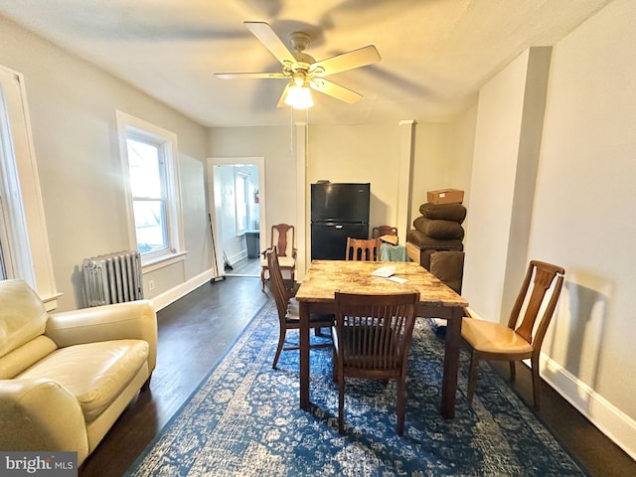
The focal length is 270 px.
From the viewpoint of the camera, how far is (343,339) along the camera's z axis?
1.61 metres

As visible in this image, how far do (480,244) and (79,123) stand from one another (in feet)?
12.8

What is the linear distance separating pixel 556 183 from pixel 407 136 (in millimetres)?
2479

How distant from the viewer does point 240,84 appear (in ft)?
8.98

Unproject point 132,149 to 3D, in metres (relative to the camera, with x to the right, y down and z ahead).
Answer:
(-2.14, -1.03, 3.14)

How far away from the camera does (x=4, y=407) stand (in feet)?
3.37

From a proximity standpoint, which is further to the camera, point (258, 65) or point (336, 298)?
point (258, 65)

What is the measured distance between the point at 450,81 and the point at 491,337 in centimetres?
240

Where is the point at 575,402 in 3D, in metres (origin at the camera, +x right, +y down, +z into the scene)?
(1.70, 1.09, 1.79)

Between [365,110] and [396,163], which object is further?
[396,163]

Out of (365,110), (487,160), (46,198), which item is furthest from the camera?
(365,110)

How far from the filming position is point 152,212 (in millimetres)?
3484

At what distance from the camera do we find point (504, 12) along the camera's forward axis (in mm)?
1679

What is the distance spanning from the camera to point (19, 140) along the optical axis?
6.19 feet

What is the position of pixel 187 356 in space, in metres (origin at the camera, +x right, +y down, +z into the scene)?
(-1.15, 1.03, 2.38)

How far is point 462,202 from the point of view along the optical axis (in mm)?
3561

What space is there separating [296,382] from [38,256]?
2.13 metres

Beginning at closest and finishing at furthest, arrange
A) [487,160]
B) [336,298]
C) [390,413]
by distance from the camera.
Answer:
[336,298]
[390,413]
[487,160]

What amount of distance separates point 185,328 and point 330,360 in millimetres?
1622

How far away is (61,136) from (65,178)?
0.33 metres

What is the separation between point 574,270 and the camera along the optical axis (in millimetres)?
1842

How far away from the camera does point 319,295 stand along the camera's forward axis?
5.61 feet
